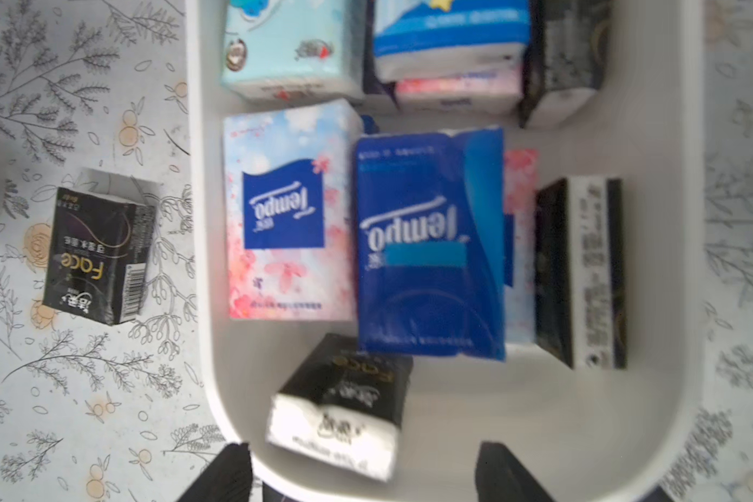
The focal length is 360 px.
the black packet at (103, 227) horizontal offset from tool tip ... Left by 139 mm
Camera frame vertical offset sign from the gripper axis for the black packet at (103, 227) ... Up
